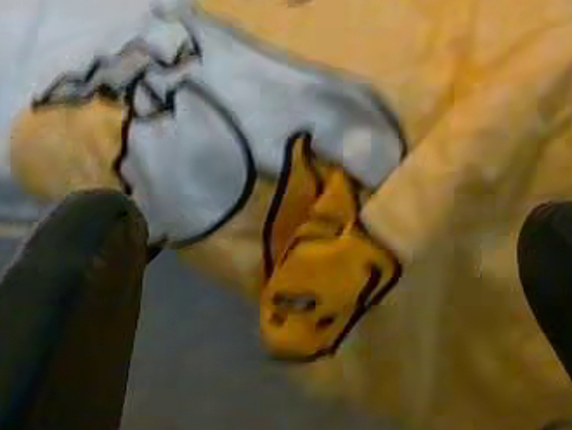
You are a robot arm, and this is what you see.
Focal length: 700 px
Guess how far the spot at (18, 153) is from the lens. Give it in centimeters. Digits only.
44.0
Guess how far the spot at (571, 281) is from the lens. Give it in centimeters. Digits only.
9.1
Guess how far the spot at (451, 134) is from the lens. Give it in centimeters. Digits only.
42.3
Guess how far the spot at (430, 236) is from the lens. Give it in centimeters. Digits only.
41.9
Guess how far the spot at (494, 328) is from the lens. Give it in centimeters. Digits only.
47.0
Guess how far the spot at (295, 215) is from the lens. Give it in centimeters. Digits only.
43.9
